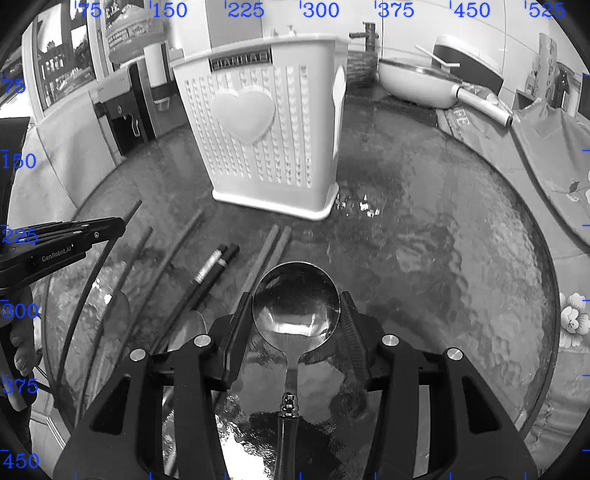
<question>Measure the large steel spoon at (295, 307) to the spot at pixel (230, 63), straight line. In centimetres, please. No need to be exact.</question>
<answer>17 cm.</answer>
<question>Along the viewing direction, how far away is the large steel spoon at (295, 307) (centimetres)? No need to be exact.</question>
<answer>11 cm.</answer>
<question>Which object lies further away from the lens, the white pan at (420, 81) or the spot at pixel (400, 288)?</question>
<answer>The white pan at (420, 81).</answer>
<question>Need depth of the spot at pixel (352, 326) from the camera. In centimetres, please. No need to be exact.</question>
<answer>9 cm.</answer>
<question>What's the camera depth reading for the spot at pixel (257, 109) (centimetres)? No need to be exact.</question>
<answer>15 cm.</answer>
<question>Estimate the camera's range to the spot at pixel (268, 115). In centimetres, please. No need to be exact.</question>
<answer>15 cm.</answer>
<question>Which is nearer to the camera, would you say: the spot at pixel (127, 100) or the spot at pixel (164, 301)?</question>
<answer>The spot at pixel (164, 301).</answer>
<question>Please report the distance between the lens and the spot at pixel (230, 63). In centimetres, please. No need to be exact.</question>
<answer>12 cm.</answer>
